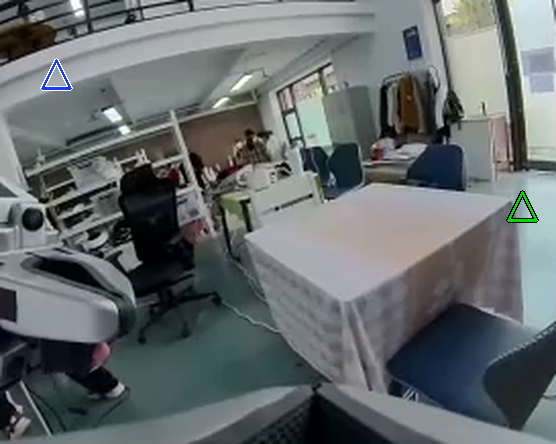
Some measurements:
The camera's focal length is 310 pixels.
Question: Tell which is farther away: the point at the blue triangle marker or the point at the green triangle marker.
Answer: the point at the blue triangle marker

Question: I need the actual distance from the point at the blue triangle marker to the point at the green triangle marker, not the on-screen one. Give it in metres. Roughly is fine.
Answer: approx. 5.1 m

